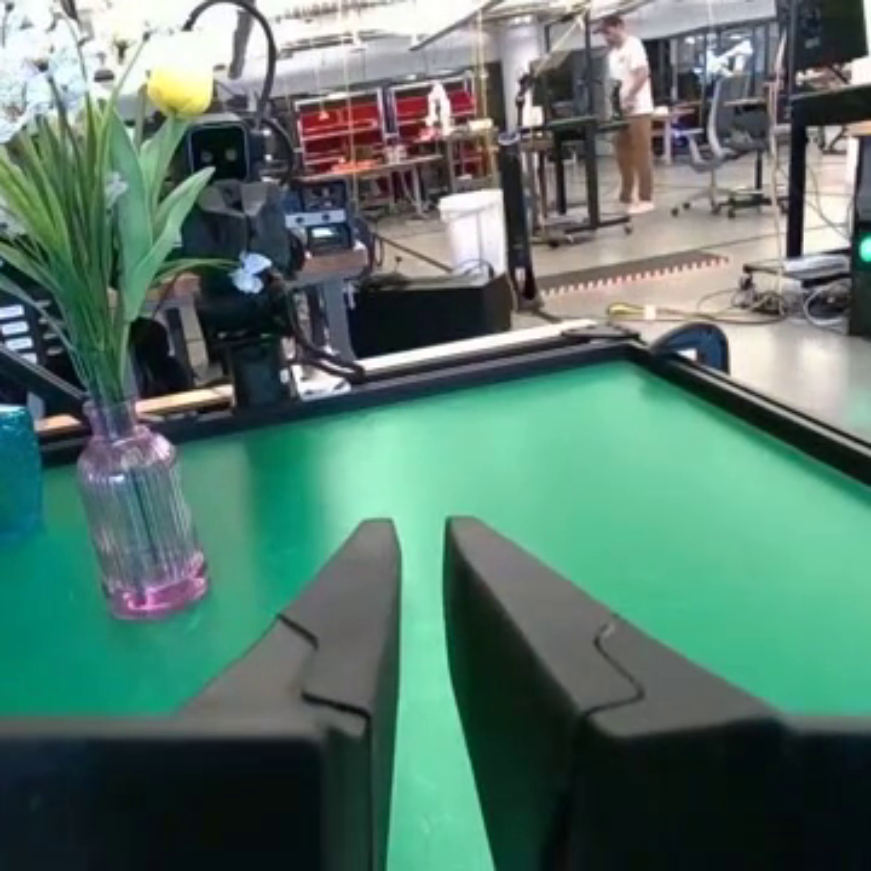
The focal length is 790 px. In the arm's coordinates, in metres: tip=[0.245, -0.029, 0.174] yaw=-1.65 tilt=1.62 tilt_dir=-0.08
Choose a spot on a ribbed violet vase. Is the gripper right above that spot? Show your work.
Ribbed violet vase: at (141, 523)
Spot straight below the gripper: below the picture
Gap right in the picture ≈ -0.145 m
Gap up in the picture ≈ 0.319 m
Picture right, in the arm's axes = (cos(yaw), sin(yaw)) = (cos(-1.65), sin(-1.65)) = (-0.079, -0.997)
Picture up, in the arm's axes = (-sin(yaw), cos(yaw)) = (0.997, -0.079)
Move = gap right × picture right + gap up × picture up = -0.145 × (-0.079, -0.997) + 0.319 × (0.997, -0.079) = (0.329, 0.119) m
New position = tip + move = (0.245, -0.029) + (0.329, 0.119) = (0.574, 0.090) m
Length of the move = √(0.329² + 0.119²) = 0.350 m
Lined up (within 0.02 m)? 0.350 ≥ 0.02, so no
